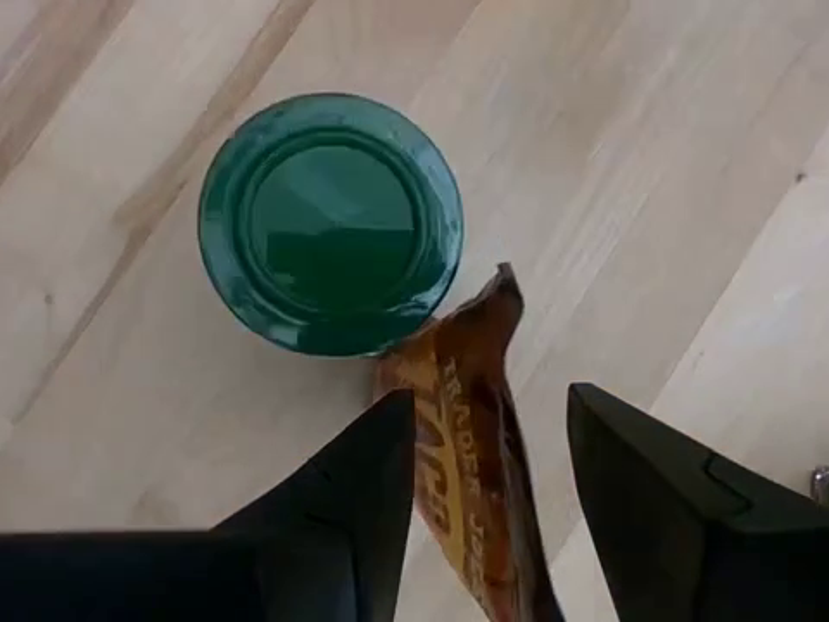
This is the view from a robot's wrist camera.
[request] From the camera's view, does putting your hand on the right side of the brown-orange sachet at (460, 465) and pushing move the brown-orange sachet at (460, 465) toward the green-lidded jar at (329, 220)?
A. yes B. no
[reply] A.
[request] In a horizontally flipped copy of this photo, which side of the brown-orange sachet at (460, 465) would the green-lidded jar at (329, 220) be on: right or left?
A. right B. left
[reply] A.
